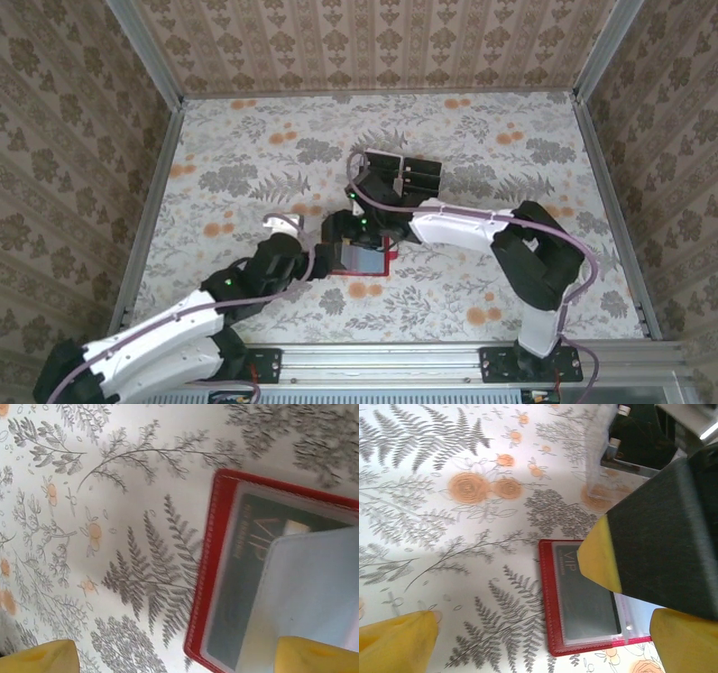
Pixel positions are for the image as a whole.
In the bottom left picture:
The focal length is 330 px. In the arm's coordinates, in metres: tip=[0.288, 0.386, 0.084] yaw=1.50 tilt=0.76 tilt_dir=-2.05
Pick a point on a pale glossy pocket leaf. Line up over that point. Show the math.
Pale glossy pocket leaf: pixel (337, 596)
Where the gripper would land: (277, 588)
Error right in the picture ≈ 0.029 m
Error up in the picture ≈ 0.009 m (measured in the arm's xy plane; from this camera angle, the point appears below the landing spot)
Picture right, in the arm's axes = (cos(yaw), sin(yaw)) = (cos(1.50), sin(1.50)) = (0.071, 0.997)
Picture up, in the arm's axes = (-sin(yaw), cos(yaw)) = (-0.997, 0.071)
Move = error right × picture right + error up × picture up = 0.029 × (0.071, 0.997) + 0.009 × (-0.997, 0.071) = (-0.007, 0.030) m
Target = tip + move = (0.288, 0.386) + (-0.007, 0.030) = (0.281, 0.416) m
Distance to move = √((-0.007)² + 0.030²) = 0.031 m
Lined up to begin with (within 0.02 m)? 0.031 ≥ 0.02, so no
